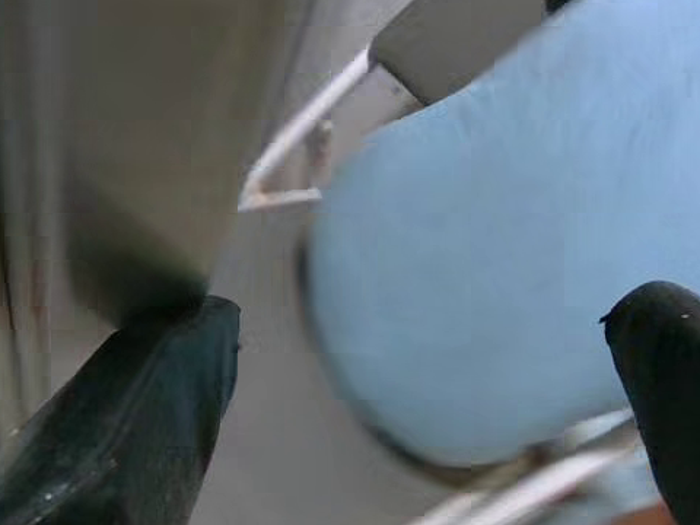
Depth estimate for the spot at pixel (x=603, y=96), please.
~38.4 centimeters
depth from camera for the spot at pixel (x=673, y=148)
~35.7 centimeters
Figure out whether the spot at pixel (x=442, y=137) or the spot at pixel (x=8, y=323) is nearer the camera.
the spot at pixel (x=8, y=323)
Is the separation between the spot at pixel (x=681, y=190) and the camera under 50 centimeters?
yes
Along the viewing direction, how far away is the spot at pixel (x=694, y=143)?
~35.1 centimeters
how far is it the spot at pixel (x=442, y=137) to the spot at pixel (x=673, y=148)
~16.4 centimeters
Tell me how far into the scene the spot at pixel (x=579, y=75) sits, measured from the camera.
~39.3 centimeters
